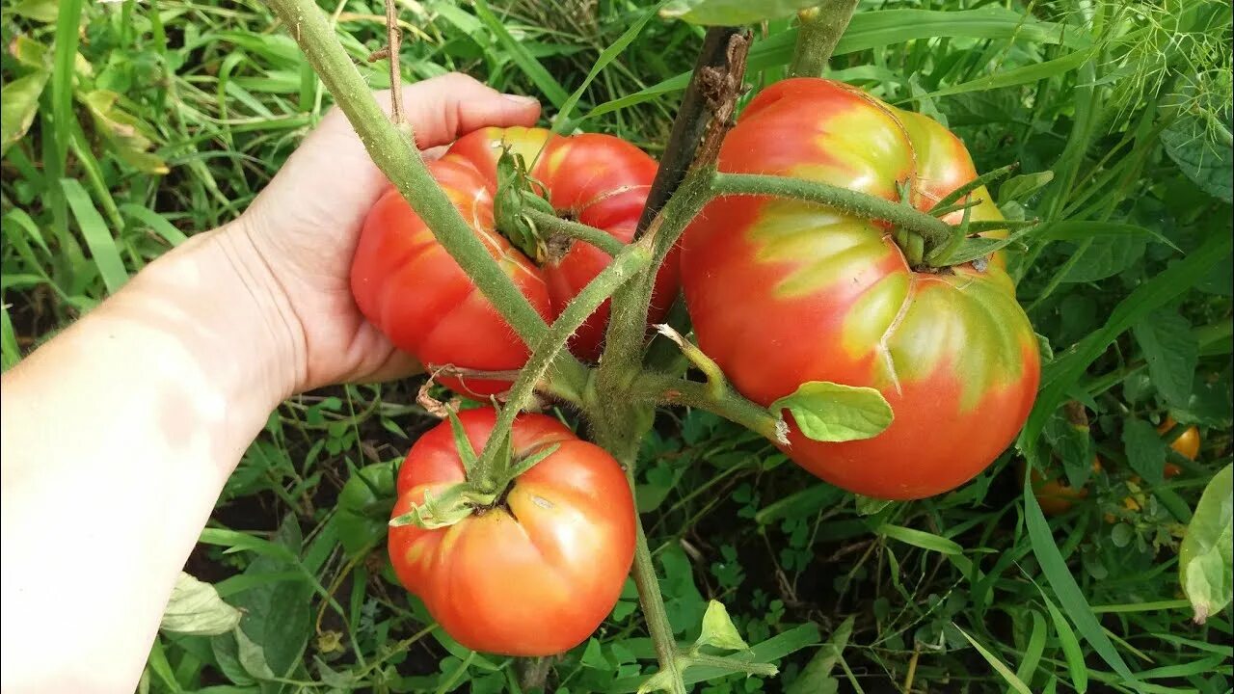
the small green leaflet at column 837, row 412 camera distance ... 34.8 centimetres
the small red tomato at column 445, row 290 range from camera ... 42.6 centimetres
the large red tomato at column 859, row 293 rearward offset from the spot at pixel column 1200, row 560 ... 7.8 centimetres
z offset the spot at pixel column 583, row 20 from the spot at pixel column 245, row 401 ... 15.0 centimetres
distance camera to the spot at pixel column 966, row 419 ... 36.4 centimetres
